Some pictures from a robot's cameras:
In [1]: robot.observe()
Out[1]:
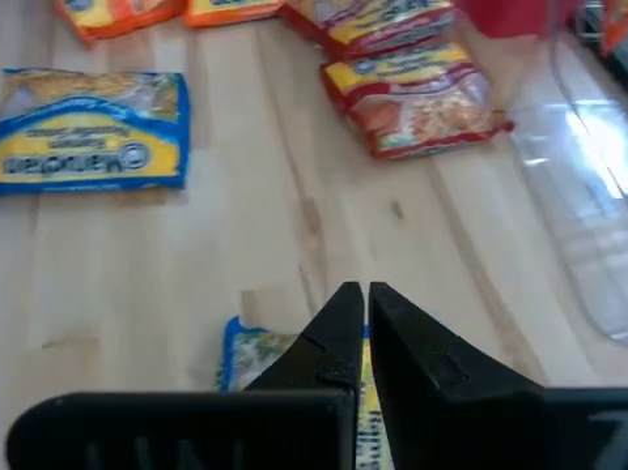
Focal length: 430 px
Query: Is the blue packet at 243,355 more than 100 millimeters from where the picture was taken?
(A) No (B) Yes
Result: (B) Yes
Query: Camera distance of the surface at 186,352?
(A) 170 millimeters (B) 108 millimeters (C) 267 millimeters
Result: (C) 267 millimeters
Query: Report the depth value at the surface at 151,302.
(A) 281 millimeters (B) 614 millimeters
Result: (A) 281 millimeters
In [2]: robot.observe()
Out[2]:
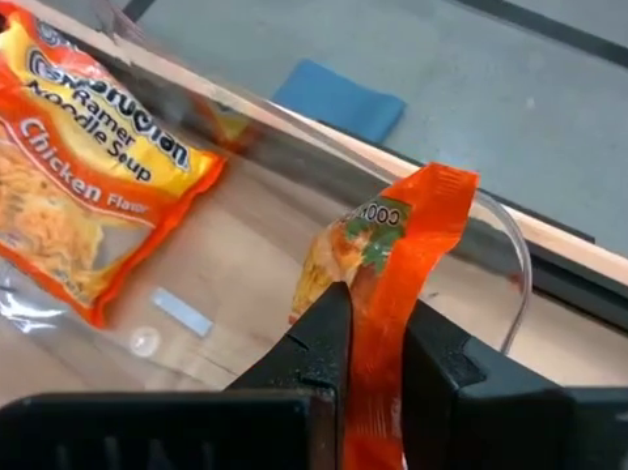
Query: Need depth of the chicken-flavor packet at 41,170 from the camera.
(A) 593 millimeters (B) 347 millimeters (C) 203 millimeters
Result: (C) 203 millimeters
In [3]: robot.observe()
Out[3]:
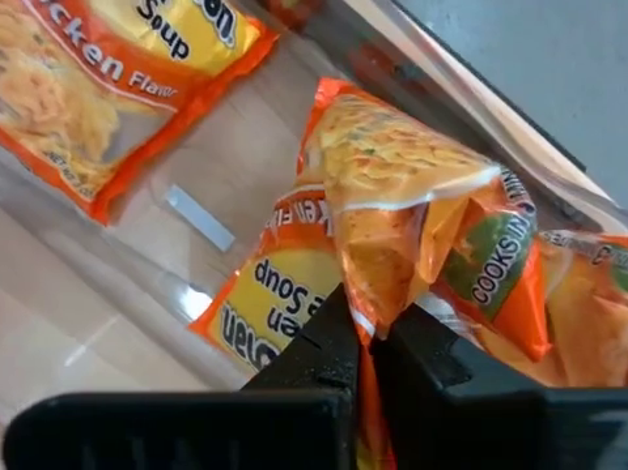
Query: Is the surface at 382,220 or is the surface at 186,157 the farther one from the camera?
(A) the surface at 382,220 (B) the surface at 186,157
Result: (B) the surface at 186,157
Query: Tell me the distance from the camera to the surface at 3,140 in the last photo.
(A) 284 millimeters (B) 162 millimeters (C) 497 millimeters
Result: (B) 162 millimeters
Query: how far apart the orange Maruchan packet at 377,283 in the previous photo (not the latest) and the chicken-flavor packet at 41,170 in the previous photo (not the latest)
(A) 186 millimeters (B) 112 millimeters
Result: (A) 186 millimeters
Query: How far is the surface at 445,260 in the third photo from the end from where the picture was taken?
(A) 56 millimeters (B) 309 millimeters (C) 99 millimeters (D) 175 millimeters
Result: (B) 309 millimeters
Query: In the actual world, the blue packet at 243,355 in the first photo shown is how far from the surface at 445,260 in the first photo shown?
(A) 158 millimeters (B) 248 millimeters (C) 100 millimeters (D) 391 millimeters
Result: (A) 158 millimeters
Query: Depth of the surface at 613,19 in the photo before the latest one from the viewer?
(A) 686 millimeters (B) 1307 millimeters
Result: (B) 1307 millimeters
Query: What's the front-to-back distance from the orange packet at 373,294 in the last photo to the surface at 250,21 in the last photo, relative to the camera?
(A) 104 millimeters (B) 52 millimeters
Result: (A) 104 millimeters
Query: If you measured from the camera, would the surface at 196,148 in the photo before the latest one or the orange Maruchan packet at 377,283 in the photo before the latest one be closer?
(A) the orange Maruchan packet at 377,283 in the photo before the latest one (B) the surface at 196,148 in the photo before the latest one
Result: (A) the orange Maruchan packet at 377,283 in the photo before the latest one
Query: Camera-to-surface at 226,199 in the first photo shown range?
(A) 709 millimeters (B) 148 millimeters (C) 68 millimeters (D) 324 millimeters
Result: (D) 324 millimeters
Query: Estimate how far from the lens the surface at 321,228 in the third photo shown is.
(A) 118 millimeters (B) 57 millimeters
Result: (A) 118 millimeters
